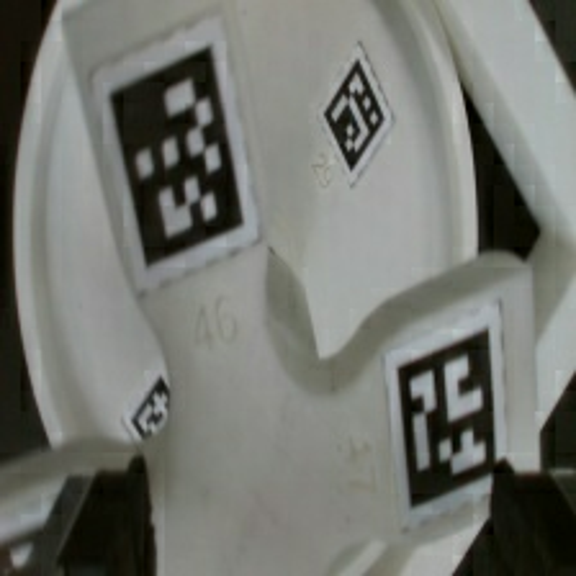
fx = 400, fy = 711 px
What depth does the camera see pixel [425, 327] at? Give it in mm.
around 86 mm
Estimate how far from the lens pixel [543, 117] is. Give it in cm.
around 16.6 cm
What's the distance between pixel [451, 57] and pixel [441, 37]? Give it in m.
around 0.007 m
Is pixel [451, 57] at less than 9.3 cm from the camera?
no
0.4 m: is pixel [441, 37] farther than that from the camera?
no
